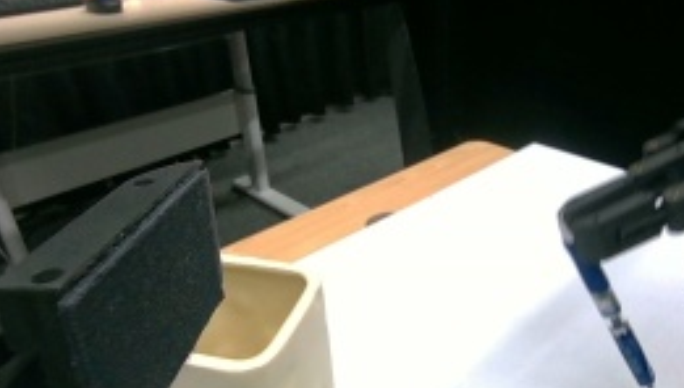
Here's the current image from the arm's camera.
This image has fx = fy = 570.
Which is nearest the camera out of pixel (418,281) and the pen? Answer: The pen
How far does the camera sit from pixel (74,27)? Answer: Around 1.158 m
